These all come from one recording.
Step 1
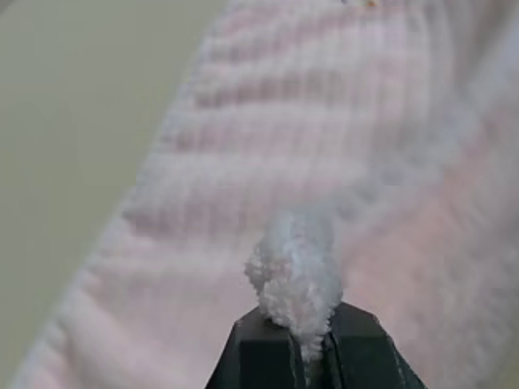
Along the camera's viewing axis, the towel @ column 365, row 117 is 29 cm out.
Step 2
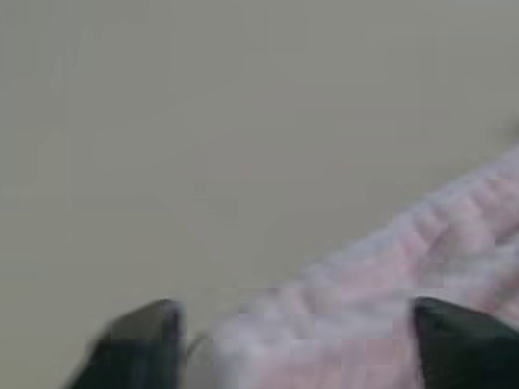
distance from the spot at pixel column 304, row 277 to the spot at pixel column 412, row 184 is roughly 7 cm
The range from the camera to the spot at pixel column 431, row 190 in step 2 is 21 cm.
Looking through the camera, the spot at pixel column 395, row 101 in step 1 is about 29 cm away.
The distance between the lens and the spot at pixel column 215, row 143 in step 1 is 31 cm.
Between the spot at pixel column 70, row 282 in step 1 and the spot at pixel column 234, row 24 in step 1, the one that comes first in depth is the spot at pixel column 70, row 282 in step 1.
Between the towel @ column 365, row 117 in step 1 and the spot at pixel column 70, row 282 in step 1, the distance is 15 cm.
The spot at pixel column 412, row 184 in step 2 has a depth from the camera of 22 cm.
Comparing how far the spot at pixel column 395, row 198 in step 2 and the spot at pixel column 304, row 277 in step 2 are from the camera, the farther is the spot at pixel column 395, row 198 in step 2.
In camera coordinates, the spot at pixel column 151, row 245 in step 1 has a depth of 26 cm.
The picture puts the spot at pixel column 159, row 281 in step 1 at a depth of 24 cm.
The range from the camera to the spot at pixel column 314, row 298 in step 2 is 16 cm.
